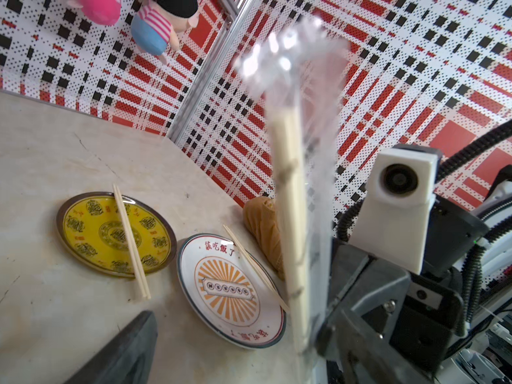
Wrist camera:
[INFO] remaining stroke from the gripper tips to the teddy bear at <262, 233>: 0.370 meters
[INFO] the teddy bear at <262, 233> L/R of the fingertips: right
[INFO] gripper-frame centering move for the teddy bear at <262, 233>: right by 0.041 meters / down by 0.224 meters
